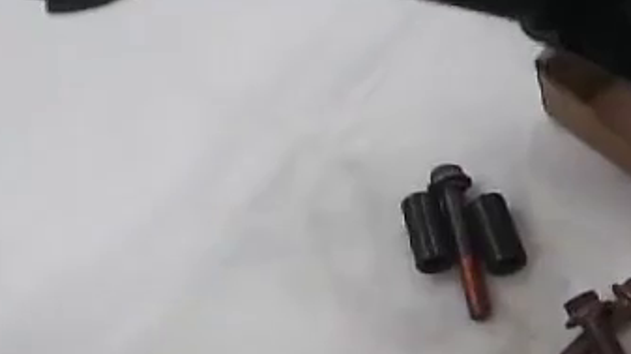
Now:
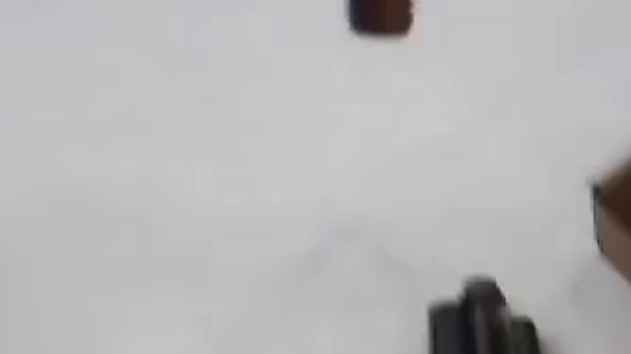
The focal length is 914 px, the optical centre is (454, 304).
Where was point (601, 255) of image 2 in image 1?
[550, 118]
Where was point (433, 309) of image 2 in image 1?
[406, 203]
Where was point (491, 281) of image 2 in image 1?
[454, 167]
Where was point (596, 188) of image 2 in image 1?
[537, 61]
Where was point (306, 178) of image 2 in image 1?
[253, 99]
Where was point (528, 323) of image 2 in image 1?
[497, 196]
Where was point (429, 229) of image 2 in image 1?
[383, 125]
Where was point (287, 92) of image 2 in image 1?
[212, 17]
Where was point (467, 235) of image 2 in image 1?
[419, 123]
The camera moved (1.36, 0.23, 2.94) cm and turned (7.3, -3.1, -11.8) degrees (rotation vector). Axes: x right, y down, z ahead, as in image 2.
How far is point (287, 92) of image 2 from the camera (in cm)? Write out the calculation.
Match in image 1: (212, 17)
Lens distortion: small
Without the rotation = (212, 17) rotated by (-7.3, 3.1, 11.8) degrees = (320, 106)
Shift in x = 320 - 287 = 33 px
Pixels from centre = 320 - 454 = -134 px
Depth = (focal length * move right - pixels from centre * move ahead) / shift = (914 * 1.36 - (-134) * 2.94) / 33 = (1243.04 - (-393.96)) / 33 = 1637 / 33 = 49.6 cm
